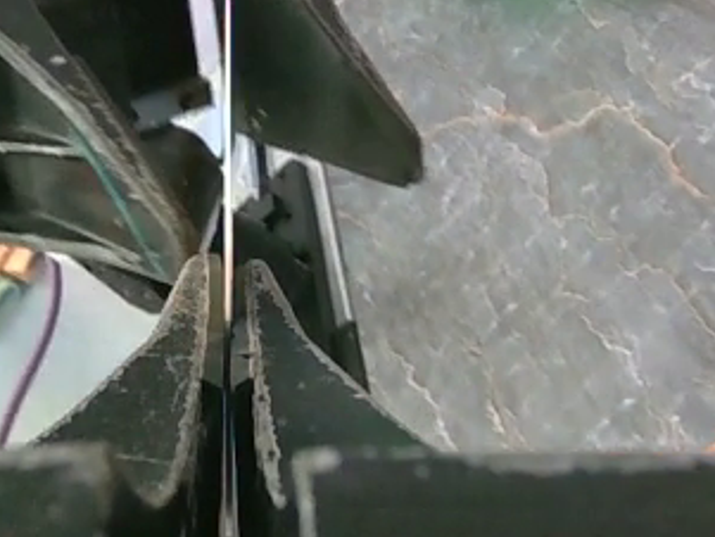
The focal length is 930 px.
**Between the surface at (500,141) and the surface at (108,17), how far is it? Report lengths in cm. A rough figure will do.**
I get 28 cm.

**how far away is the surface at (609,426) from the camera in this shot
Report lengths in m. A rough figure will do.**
0.37 m or so.

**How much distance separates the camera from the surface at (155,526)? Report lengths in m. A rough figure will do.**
Looks like 0.04 m.

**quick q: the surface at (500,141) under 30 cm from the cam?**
no

